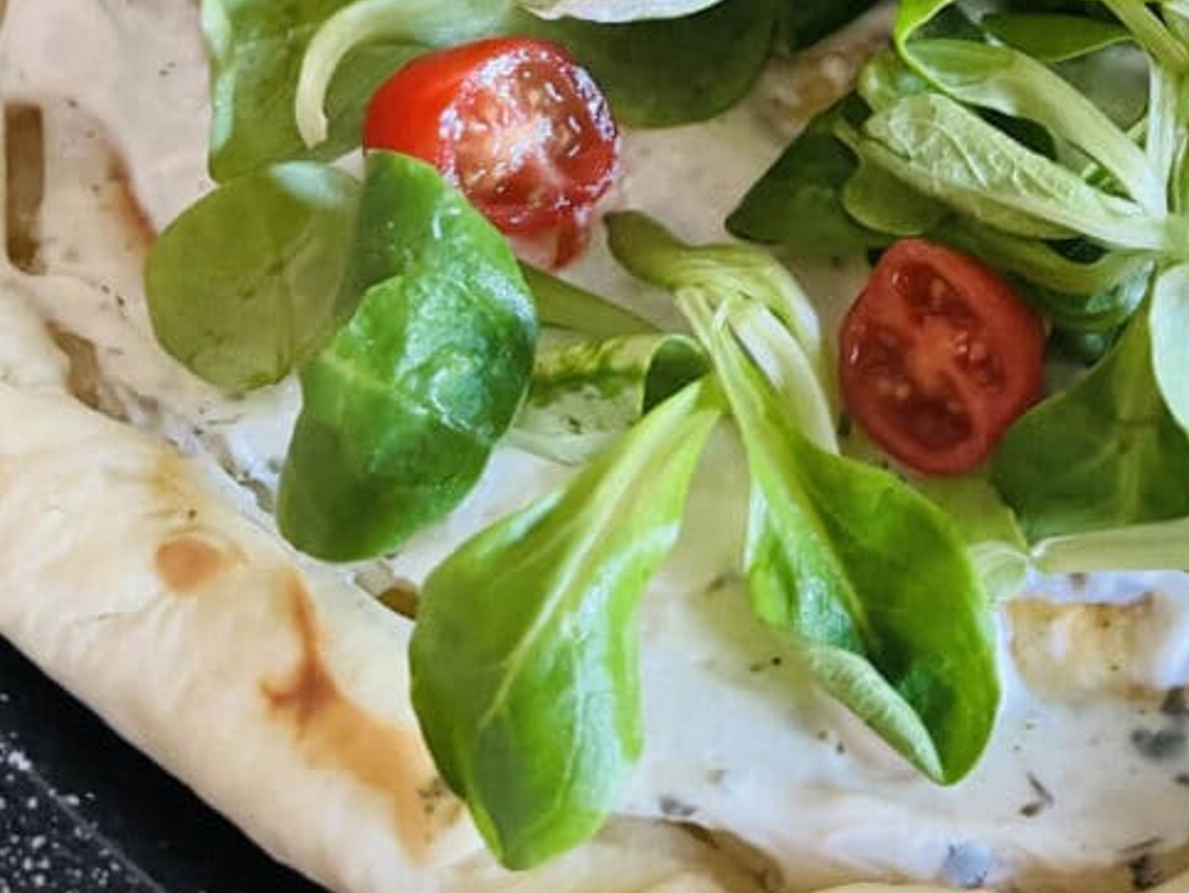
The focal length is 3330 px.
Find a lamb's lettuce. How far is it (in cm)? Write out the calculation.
Pixel: (408, 371)
Opposite edges: (353, 556), (455, 188)
Size in pixels = √((455 − 353)² + (556 − 188)²) = 382 px
Physical size ≈ 3.9 cm
Distance from the camera = focal length × physical size / size in pixels = 3330 × 3.9 / 382 = 34.0 cm
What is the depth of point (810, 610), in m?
0.340
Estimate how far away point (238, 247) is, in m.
0.369
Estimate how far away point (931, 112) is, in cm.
35.8
